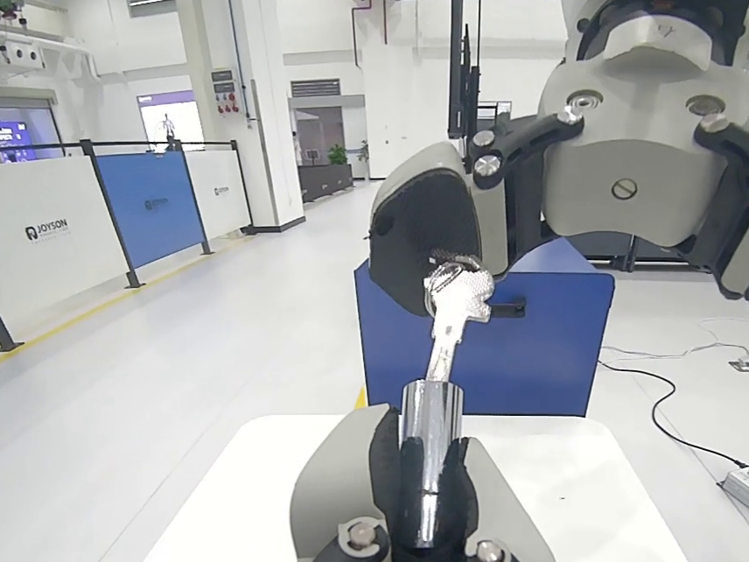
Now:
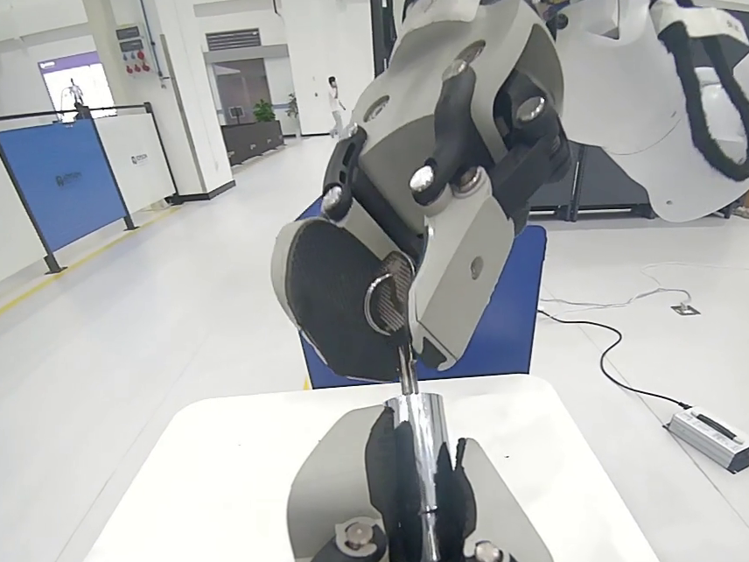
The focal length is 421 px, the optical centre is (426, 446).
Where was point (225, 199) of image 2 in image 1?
[295, 232]
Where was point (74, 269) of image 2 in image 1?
[152, 286]
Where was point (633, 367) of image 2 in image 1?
[687, 420]
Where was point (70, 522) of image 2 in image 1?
[121, 520]
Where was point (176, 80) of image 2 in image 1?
[261, 121]
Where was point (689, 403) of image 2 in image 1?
[745, 461]
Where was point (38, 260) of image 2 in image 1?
[120, 275]
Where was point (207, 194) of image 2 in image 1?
[279, 227]
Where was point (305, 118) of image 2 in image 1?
[375, 163]
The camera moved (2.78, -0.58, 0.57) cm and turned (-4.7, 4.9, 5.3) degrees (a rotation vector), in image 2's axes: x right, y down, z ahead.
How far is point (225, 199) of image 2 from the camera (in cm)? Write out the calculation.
In image 1: (295, 232)
Lens distortion: too large to triangulate
Depth ≈ 524.8 cm
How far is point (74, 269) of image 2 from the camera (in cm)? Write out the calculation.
In image 1: (152, 286)
Lens distortion: too large to triangulate
Depth ≈ 347.7 cm
